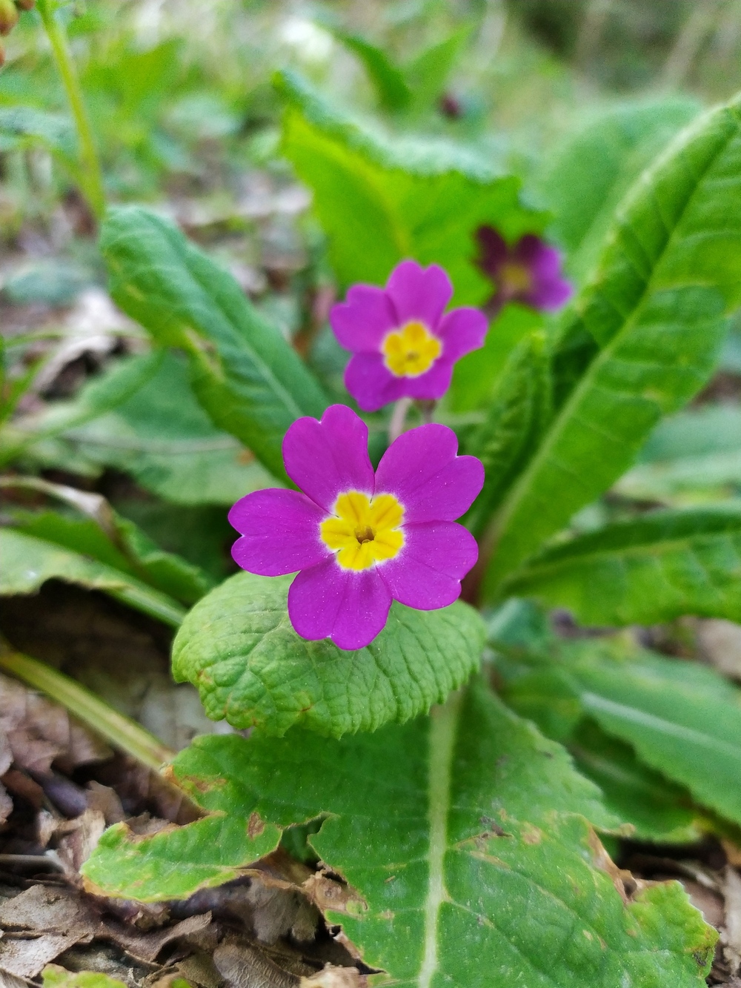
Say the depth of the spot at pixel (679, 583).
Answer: 15.7 cm
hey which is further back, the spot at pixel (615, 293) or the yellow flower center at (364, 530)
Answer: the spot at pixel (615, 293)
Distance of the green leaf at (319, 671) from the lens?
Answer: 11.6 cm
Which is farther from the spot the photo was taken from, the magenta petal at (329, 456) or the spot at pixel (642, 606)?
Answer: the spot at pixel (642, 606)
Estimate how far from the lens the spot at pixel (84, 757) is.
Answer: 14.1 cm
